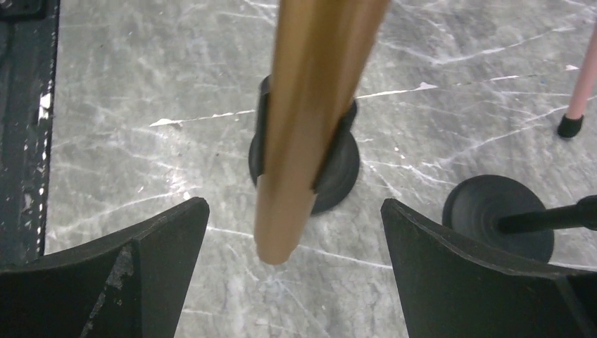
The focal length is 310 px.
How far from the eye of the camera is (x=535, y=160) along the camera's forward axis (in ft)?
1.118

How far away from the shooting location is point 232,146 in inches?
12.80

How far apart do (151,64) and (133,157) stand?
11.3 cm

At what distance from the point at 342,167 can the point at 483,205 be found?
0.481 ft

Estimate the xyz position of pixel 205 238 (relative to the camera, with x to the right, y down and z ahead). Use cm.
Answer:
(-9.5, 6.9, 29.6)

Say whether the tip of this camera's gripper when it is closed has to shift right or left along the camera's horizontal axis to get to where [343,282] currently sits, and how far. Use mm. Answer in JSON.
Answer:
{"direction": "right", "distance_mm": 44}

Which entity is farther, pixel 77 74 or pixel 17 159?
pixel 77 74

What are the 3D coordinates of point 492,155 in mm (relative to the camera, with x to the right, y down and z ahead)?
(211, -14, 340)

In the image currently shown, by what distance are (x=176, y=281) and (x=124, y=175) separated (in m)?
0.239

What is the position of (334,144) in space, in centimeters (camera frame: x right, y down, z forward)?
(1.2, -1.0, 12.7)

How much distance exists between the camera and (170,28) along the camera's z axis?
0.365 metres

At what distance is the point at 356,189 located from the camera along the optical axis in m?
0.319

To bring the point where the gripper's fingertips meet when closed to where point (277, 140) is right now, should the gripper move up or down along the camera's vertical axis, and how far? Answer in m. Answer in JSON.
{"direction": "up", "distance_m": 0.030}

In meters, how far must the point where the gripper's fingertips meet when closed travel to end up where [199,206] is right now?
0.043

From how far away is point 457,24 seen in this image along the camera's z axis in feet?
1.284

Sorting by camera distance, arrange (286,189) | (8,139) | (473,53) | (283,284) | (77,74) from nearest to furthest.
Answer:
(286,189), (283,284), (8,139), (77,74), (473,53)

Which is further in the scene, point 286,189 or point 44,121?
point 44,121

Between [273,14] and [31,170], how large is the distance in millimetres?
315

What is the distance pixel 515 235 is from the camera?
0.296 m

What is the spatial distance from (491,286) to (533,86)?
16.18 inches

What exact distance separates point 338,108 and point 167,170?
25.4 centimetres

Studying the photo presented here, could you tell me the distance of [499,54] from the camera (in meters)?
0.381

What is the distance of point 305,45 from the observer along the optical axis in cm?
9.3

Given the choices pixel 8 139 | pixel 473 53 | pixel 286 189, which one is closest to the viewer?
pixel 286 189

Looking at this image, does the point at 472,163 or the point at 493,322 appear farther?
the point at 472,163

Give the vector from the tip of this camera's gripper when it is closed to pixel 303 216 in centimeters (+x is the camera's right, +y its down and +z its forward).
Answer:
(0.5, 0.8, 1.8)

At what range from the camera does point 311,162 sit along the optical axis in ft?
0.430
